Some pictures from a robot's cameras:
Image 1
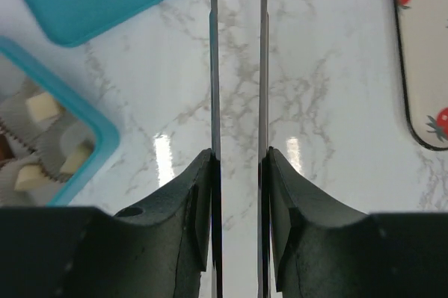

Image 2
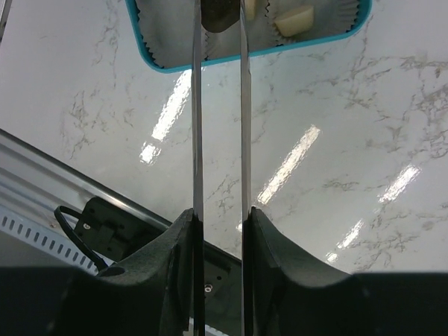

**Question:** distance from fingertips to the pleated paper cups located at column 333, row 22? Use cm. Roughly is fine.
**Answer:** 22 cm

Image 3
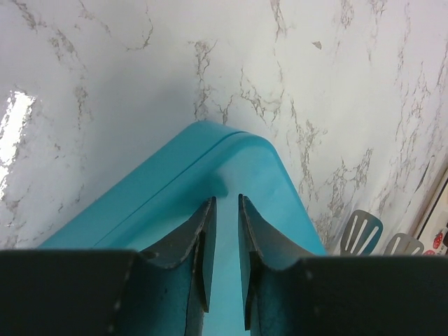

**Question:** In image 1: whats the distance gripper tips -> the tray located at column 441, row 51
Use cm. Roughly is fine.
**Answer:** 36 cm

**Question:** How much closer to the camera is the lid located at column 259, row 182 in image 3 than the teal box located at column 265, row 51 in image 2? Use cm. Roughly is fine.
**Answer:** 6 cm

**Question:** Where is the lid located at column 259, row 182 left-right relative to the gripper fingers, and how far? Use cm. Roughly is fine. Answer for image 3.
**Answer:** 2 cm right

